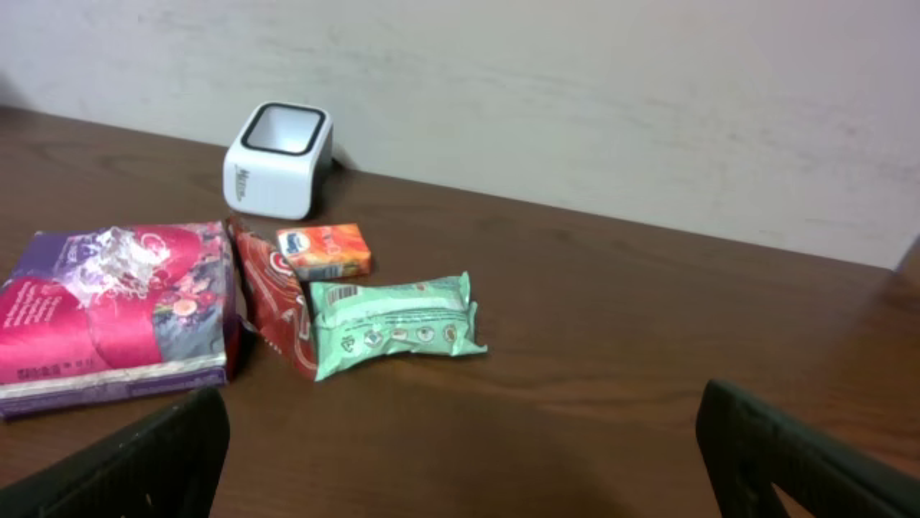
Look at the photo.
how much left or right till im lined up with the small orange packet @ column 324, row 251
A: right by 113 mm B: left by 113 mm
B
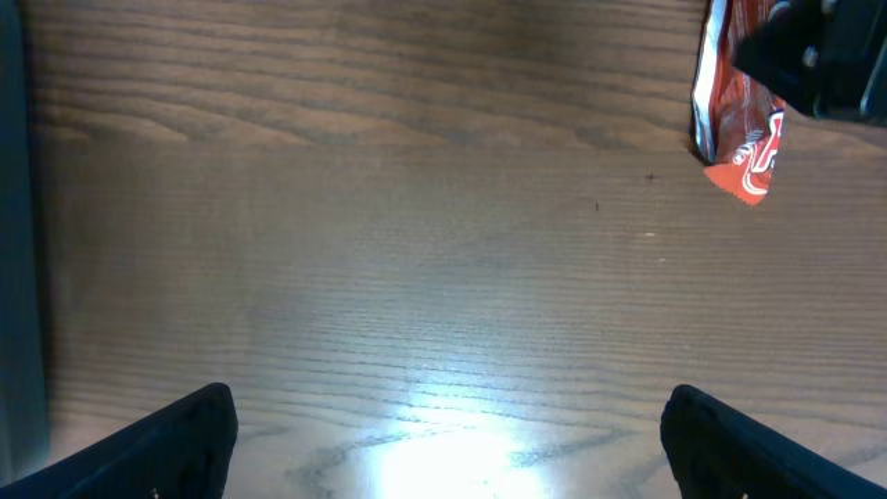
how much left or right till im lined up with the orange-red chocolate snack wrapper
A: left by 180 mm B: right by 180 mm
B
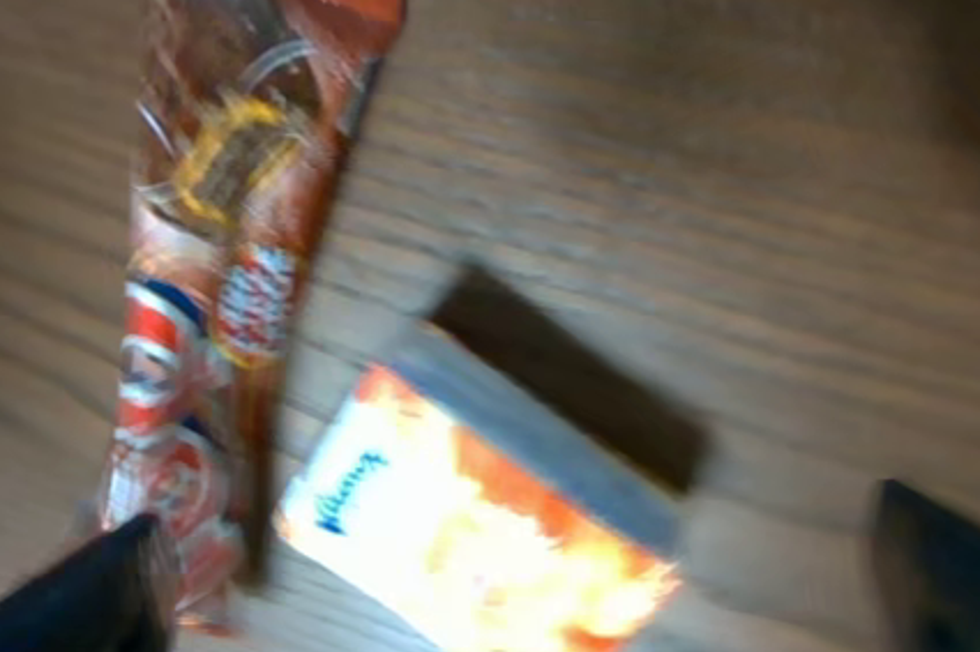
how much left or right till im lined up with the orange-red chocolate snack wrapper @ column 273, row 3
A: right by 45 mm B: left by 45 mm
B
